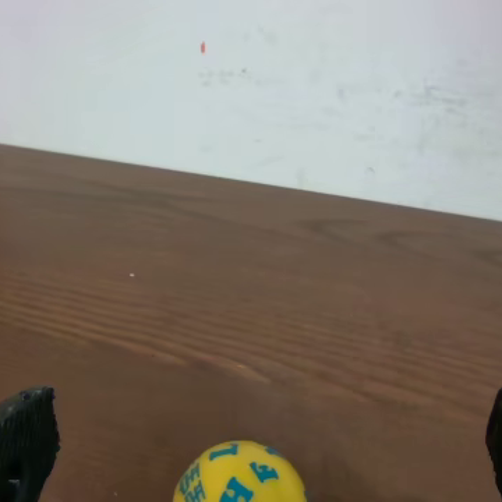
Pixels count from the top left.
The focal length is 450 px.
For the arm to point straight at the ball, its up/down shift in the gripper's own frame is 9.8 centimetres down.
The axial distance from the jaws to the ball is 6.1 centimetres.
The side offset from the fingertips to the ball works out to 1.1 centimetres left.
